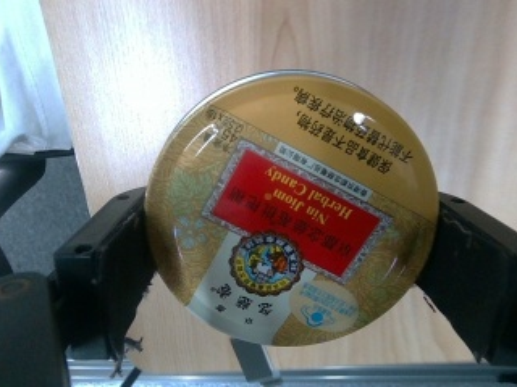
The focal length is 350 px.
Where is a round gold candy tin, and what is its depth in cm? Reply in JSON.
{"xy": [293, 203], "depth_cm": 7.8}
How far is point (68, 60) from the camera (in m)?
0.191
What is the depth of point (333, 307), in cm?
8.5
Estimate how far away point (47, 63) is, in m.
0.236
